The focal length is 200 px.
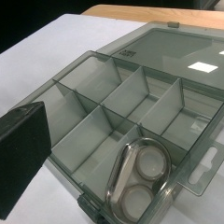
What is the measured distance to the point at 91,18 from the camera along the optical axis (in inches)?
18.86

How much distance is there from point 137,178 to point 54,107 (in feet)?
0.41

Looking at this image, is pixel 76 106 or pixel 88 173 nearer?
pixel 88 173

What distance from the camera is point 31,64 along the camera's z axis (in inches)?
16.09

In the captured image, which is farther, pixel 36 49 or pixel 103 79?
pixel 36 49

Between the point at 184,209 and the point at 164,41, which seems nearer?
the point at 184,209

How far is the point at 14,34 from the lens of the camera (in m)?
0.78

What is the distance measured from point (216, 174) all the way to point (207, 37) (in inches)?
8.24

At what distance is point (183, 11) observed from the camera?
1.337 feet

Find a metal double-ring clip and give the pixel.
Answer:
[138, 179]

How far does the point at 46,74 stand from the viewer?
36.6 cm

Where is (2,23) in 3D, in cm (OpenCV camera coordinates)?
(-37.6, -30.6, 74.5)

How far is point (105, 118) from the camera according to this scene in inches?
8.20

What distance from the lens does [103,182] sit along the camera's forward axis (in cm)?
15.6

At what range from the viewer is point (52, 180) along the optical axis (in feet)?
0.69

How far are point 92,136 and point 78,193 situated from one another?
0.05 metres

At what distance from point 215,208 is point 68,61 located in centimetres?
31.9

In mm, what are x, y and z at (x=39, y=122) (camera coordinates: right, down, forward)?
(-26, 4, 77)
